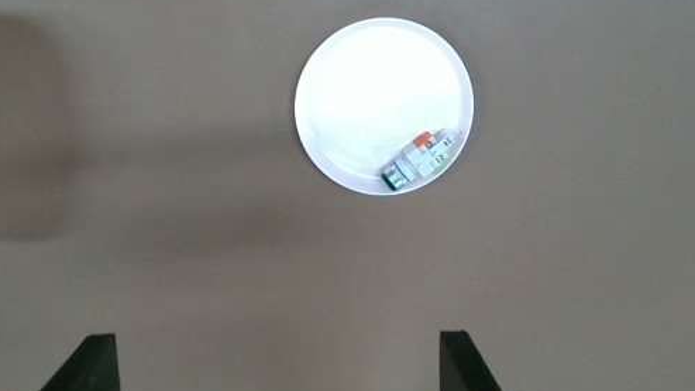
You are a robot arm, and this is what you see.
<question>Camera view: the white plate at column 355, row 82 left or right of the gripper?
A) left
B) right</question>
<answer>B) right</answer>
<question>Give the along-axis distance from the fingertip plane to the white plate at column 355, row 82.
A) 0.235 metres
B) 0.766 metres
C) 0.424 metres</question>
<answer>C) 0.424 metres</answer>
